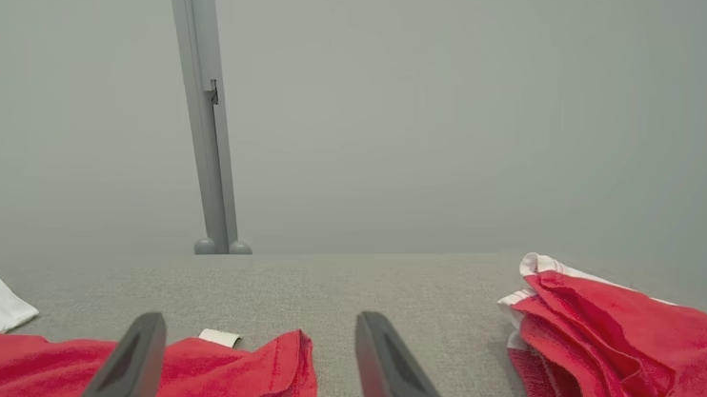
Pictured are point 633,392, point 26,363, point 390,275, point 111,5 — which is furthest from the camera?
point 111,5

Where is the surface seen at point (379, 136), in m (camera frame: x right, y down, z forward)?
(0.033, -0.090, 0.749)

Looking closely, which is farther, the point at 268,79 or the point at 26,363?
the point at 268,79

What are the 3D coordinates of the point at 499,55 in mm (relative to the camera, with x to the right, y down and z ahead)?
(186, -185, 720)

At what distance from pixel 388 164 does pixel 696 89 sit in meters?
0.41

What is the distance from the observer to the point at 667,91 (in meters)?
0.75

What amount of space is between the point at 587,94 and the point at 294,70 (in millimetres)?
400

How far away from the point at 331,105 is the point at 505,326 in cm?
45.0

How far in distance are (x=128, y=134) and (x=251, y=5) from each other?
0.900 feet

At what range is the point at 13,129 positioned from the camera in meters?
0.71

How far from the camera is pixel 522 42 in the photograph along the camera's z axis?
716 mm

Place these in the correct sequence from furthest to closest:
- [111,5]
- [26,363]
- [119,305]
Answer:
[111,5], [119,305], [26,363]

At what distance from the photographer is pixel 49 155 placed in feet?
2.40

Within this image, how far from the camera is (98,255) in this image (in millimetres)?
790

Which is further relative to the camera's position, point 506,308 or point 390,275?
point 390,275

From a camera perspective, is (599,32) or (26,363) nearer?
(26,363)

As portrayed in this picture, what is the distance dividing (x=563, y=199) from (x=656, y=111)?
156 millimetres

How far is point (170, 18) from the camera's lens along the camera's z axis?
0.68m

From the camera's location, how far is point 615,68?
28.86 inches

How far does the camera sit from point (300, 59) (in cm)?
70.4

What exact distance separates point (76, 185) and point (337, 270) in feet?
1.83

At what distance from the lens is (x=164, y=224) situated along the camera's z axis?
0.79 metres

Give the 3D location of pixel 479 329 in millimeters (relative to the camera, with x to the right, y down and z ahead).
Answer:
(92, 98, 363)
